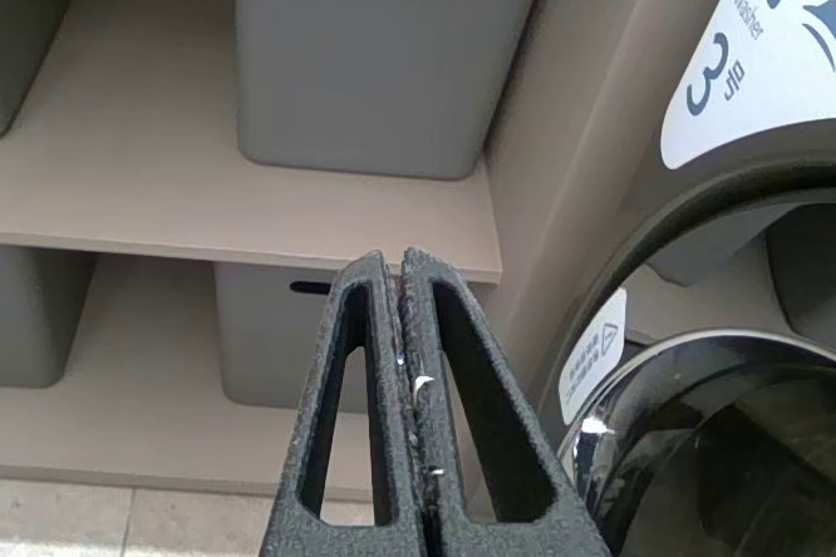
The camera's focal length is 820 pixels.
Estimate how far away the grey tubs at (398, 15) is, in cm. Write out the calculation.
Actual span ≈ 23.6 cm
Endpoints: (235, 15), (529, 15)
Apparent span = 529 - 235 = 294 px
Depth = focal length × actual span / apparent span = 820 × 23.6 / 294 = 65.8 cm
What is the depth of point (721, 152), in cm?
37.4
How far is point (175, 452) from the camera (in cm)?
102.6
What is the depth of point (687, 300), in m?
0.416
